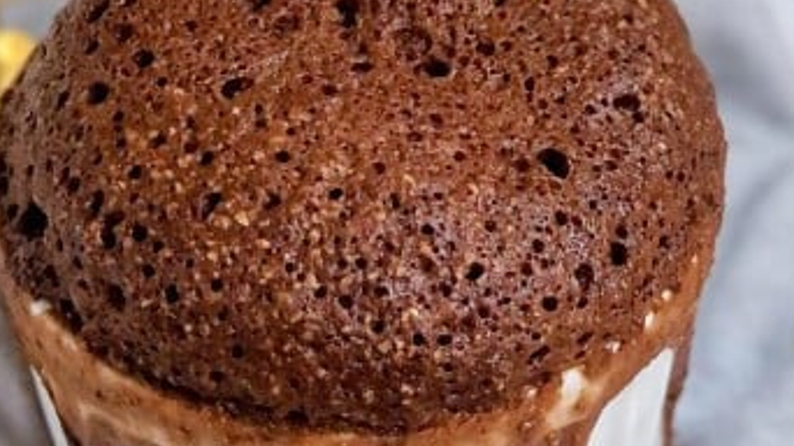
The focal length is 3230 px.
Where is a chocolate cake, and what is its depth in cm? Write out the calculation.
Position in the image: (354, 203)
Edge pixels: (26, 342), (695, 63)
Size in the image = √((695 - 26)² + (342 - 63)²) = 725 px
True size ≈ 8.8 cm
Depth = focal length × true size / size in the image = 3230 × 8.8 / 725 = 39.2 cm
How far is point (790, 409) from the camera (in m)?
0.446
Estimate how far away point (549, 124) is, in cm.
39.7
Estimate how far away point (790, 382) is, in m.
0.450
